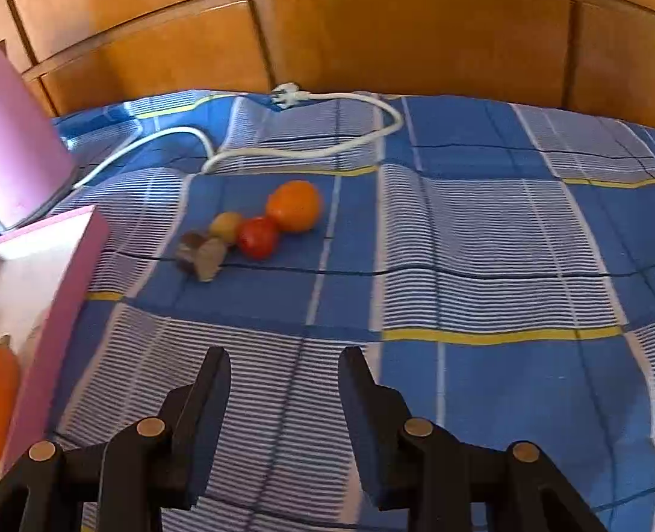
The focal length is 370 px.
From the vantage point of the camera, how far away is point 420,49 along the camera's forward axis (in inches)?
14.72

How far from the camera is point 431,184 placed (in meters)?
0.291

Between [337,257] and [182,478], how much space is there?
0.662 feet

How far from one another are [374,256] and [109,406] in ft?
0.646

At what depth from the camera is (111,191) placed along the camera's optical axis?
319 mm

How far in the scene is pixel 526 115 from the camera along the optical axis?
1.160 ft

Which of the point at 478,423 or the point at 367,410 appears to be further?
the point at 478,423

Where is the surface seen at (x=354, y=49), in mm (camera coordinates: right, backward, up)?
(39, -383, 253)

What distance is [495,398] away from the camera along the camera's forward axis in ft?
0.568

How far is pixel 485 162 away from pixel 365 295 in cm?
18.1

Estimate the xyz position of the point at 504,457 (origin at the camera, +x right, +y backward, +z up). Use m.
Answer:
(0.043, -0.073, -0.045)

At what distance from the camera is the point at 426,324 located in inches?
8.25

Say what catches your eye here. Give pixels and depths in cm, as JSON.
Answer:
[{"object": "orange", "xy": [294, 206], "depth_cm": 25.8}]

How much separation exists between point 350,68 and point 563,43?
281 mm

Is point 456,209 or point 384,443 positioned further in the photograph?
point 456,209

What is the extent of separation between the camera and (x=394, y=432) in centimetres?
8.0

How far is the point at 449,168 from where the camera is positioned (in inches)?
12.04

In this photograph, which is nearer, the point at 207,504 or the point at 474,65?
the point at 207,504
